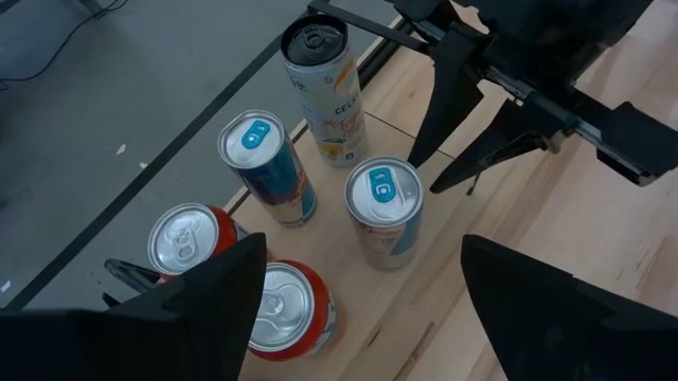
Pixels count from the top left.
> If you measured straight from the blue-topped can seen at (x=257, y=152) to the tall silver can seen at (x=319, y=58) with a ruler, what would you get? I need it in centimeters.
roughly 8.4 cm
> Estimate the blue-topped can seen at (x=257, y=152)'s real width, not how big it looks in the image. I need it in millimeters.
roughly 49 mm
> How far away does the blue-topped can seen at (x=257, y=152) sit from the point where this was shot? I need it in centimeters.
roughly 25.2 cm
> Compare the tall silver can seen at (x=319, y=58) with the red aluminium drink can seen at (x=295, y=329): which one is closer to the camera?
the red aluminium drink can
